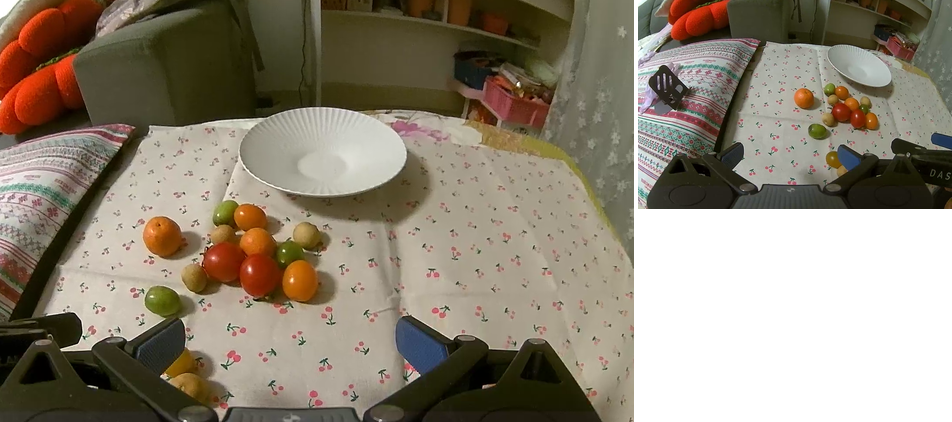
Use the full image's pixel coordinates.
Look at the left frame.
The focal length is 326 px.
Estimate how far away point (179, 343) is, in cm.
11.4
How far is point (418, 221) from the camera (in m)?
0.36
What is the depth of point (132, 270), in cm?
32.4
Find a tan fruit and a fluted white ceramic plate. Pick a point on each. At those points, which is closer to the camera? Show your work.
Tan fruit: pixel (190, 384), depth ≈ 22.1 cm
Fluted white ceramic plate: pixel (275, 139), depth ≈ 43.6 cm
Depths: 22.1 < 43.6
Closer to the camera: tan fruit
